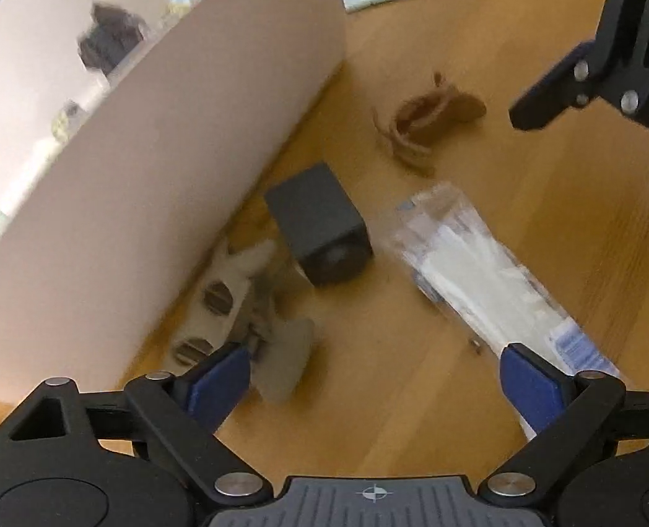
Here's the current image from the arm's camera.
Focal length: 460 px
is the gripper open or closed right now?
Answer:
it's open
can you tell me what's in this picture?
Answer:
a gripper with blue-padded fingers is over a wooden surface with a dark block, a pale grey plastic-looking part, a brown curled piece and a clear plastic packet, next to a pale upright panel.
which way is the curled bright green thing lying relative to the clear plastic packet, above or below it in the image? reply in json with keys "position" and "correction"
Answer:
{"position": "above", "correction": "the curled thing is brown, not bright green"}
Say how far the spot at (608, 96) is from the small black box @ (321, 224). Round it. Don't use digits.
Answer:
Five inches.
